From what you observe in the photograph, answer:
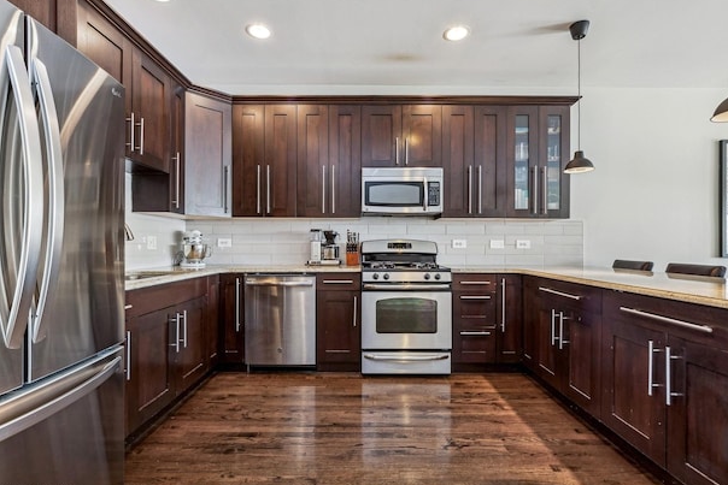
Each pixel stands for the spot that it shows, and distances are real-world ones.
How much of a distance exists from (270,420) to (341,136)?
236cm

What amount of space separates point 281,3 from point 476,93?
6.73 ft

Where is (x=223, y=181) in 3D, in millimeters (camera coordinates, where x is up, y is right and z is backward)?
(539, -1236, -3294)

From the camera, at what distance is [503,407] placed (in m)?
2.45

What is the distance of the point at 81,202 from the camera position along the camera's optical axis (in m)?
1.16

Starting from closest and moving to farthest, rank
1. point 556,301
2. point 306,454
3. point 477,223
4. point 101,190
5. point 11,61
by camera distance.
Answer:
point 11,61 → point 101,190 → point 306,454 → point 556,301 → point 477,223

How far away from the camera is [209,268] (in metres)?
3.03

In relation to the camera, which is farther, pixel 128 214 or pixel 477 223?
pixel 477 223

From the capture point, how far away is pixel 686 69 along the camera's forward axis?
3.39 m

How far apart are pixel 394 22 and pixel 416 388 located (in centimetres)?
266

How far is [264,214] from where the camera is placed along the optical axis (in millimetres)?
3373

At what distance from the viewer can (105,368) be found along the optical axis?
1.29m

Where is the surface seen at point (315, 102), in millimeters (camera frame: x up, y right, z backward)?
(1249, -437, -3361)

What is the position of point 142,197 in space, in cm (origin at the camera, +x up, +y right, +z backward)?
(34, -168, -284)

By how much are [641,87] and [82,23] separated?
14.8ft

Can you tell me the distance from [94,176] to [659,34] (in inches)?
149

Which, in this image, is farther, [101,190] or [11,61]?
[101,190]

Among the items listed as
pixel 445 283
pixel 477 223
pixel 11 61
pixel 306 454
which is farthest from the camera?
pixel 477 223

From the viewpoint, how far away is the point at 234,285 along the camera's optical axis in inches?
122

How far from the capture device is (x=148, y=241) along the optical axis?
2.99 metres

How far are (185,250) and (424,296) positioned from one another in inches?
82.3

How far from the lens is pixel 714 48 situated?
3.05m

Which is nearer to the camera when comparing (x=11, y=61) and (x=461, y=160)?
(x=11, y=61)
